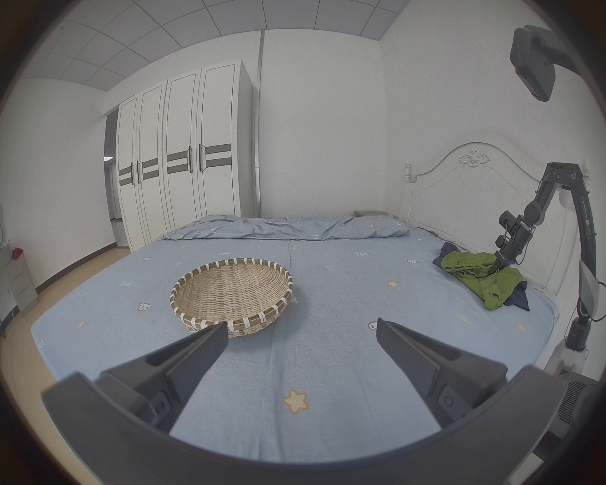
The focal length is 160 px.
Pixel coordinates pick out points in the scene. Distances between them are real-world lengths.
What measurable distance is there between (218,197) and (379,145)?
189.4 cm

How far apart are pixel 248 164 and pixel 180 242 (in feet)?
3.58

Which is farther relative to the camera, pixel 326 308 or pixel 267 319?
pixel 326 308

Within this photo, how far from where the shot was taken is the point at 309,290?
453 mm

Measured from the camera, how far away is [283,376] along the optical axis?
21.9 centimetres

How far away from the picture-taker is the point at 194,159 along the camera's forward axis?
1.18 m

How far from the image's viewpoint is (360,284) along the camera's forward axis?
481 millimetres

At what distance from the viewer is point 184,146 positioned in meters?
1.13

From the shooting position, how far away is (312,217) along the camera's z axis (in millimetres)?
1121

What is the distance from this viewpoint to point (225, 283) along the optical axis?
0.44 m

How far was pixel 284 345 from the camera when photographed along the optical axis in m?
0.28

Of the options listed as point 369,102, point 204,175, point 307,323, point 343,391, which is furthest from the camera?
point 369,102

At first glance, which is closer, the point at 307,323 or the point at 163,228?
the point at 307,323

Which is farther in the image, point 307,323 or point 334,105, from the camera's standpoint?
point 334,105

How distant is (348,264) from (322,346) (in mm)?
371

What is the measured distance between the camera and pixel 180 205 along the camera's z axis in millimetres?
1302

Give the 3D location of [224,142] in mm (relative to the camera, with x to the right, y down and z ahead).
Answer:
(-665, -849, 1167)

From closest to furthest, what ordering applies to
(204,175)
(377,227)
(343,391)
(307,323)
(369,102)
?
(343,391) → (307,323) → (377,227) → (204,175) → (369,102)

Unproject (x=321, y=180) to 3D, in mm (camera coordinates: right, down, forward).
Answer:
(215, -728, 1818)

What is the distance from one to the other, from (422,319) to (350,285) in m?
0.22

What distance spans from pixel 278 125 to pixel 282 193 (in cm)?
79.1

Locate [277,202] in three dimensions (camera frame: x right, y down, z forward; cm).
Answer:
(-30.4, -47.8, 187.6)

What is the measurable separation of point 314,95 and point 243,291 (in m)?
2.14
